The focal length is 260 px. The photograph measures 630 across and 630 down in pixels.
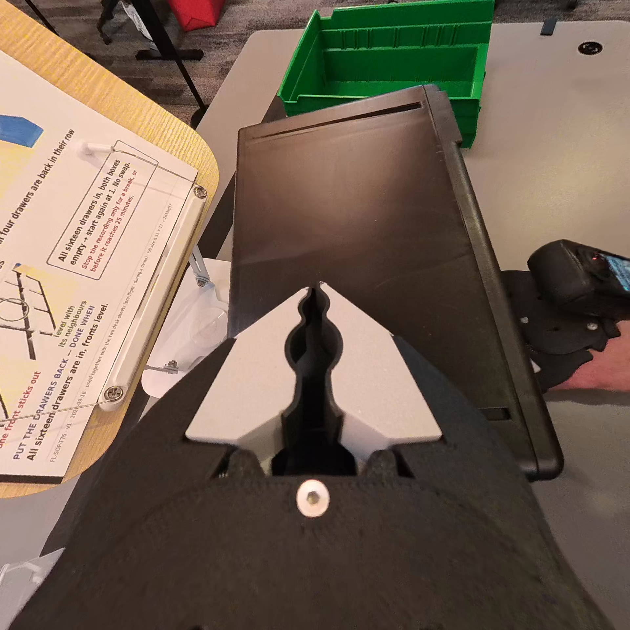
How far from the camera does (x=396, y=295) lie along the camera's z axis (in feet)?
0.487

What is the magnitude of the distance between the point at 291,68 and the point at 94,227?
403 millimetres

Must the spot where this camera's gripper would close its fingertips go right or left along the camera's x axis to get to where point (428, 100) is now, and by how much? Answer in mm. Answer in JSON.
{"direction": "right", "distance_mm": 82}

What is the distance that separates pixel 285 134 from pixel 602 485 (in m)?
0.453

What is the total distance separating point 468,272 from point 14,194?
0.314 m

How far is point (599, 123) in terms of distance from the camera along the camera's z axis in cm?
40.6

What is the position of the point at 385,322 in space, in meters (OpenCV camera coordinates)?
(0.038, 0.004, 0.144)

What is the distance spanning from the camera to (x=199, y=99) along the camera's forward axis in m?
1.500

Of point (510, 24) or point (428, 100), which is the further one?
point (510, 24)

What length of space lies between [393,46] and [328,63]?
123 mm

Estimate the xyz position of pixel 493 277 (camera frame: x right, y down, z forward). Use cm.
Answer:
(9.6, -2.0, 14.2)

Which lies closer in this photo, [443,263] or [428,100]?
[443,263]

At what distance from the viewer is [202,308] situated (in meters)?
0.406

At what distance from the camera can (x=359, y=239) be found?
16.4cm

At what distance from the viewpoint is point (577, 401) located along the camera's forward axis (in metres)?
0.298

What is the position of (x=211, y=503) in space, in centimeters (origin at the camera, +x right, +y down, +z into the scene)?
(-1.9, 3.5, 4.8)

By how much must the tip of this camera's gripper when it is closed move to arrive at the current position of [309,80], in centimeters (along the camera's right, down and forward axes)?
(-0.9, -40.6, 32.5)

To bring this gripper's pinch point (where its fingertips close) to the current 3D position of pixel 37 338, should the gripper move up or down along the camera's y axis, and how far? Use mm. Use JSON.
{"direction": "down", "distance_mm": 33}

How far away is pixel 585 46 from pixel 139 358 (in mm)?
829

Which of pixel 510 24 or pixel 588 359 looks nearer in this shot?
pixel 588 359

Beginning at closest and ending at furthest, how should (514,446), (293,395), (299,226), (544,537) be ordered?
(544,537) → (293,395) → (514,446) → (299,226)

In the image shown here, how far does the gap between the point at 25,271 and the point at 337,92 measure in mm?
586

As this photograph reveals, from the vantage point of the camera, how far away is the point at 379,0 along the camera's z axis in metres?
1.736

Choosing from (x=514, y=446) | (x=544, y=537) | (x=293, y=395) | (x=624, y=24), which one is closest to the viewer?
(x=544, y=537)

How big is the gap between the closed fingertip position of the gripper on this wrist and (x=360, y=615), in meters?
0.128

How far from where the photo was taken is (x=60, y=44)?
8.70 inches

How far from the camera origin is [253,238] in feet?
0.591
